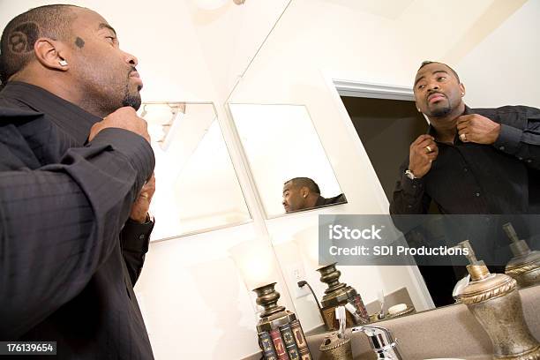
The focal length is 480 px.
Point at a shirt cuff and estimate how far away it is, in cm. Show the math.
Pixel: (137, 236)
Edges: (126, 249), (151, 220)
Span in the image = √((151 − 126)² + (249 − 220)²) = 38 px
Physical span ≈ 9.0 cm
Distance from the camera = focal length × physical span / span in the image = 480 × 9.0 / 38 = 113.7 cm
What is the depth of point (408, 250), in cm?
124.4
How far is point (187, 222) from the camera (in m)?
1.653
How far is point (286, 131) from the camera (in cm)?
167.3
